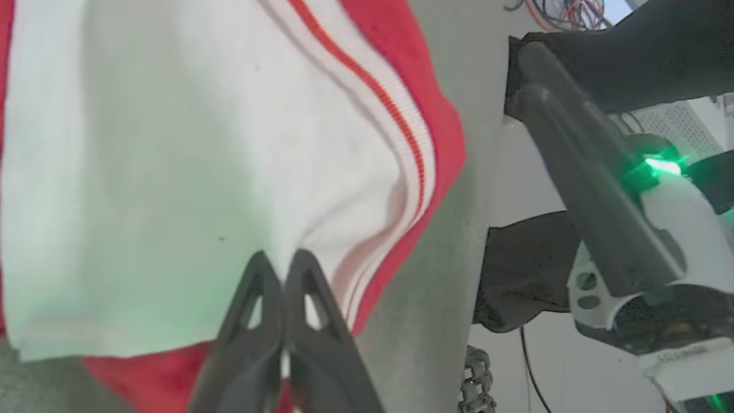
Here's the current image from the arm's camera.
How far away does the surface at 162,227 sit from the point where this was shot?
127 millimetres
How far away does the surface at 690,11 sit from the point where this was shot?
679 millimetres
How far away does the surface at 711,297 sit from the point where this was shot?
190 millimetres
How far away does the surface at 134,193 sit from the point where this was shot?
128 millimetres
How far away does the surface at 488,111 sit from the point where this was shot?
366 millimetres
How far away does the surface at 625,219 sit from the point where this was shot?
188 millimetres
